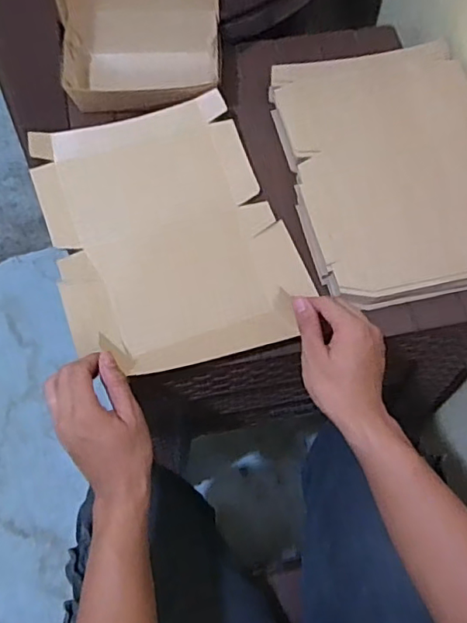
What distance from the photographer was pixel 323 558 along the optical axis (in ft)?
1.93

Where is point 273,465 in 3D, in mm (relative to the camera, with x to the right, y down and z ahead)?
(85, 327, 1135)

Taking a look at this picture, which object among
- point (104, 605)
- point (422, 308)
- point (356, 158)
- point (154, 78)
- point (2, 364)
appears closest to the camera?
point (104, 605)

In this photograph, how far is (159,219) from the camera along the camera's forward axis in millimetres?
646

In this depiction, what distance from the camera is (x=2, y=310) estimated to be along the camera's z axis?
4.111ft

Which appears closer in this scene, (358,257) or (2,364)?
(358,257)

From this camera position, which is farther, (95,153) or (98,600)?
(95,153)

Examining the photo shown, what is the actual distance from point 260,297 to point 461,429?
476 mm

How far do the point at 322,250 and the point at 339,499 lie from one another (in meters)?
0.28

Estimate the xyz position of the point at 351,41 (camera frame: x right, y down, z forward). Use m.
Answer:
(0.161, -0.366, 0.788)

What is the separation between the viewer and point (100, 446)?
0.48 metres

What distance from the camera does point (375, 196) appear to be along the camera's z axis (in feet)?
2.08

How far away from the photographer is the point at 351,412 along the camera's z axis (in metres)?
0.47

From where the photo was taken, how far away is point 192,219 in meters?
0.65

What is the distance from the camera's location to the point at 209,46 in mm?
727

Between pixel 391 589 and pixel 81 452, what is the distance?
1.123 ft

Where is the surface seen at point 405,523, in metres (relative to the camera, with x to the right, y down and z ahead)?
(0.143, 0.176, 0.439)

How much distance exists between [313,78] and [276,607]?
641mm

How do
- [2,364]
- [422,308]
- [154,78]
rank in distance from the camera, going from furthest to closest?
[2,364] > [154,78] > [422,308]

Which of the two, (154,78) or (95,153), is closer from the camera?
(95,153)

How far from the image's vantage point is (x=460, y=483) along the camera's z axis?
875 mm

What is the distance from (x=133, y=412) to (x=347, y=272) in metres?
0.27

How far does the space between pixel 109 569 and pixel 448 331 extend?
1.429ft
